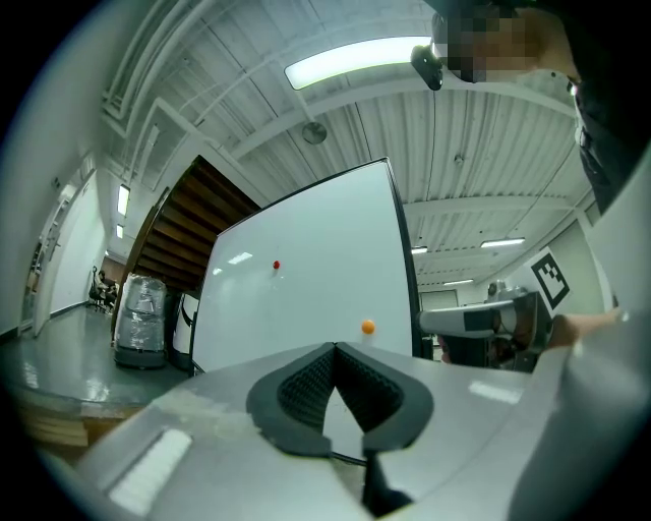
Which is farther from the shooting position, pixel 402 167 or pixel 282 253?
pixel 402 167

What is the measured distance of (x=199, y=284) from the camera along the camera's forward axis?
2.488 meters

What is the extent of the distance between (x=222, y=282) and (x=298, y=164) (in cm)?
164.4

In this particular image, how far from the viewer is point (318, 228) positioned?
457 millimetres

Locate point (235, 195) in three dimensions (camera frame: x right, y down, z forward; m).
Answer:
(-1.301, -0.930, 1.853)

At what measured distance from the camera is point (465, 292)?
175.04 inches

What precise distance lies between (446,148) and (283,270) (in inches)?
82.06

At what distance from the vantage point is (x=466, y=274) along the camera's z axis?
4075mm

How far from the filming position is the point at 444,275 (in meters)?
4.308

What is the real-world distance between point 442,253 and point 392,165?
2.865 meters

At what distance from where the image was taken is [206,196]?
5.343 ft

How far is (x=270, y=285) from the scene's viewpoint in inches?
18.26

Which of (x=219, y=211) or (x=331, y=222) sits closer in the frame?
(x=331, y=222)

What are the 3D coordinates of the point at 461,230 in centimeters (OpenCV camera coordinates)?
(266.6, -64.4, 249.6)

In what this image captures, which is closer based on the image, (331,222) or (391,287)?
(391,287)

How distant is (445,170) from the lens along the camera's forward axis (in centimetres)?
148.2

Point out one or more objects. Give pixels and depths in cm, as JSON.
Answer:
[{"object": "board", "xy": [304, 274], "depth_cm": 42.0}]

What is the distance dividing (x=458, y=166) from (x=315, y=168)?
1791mm
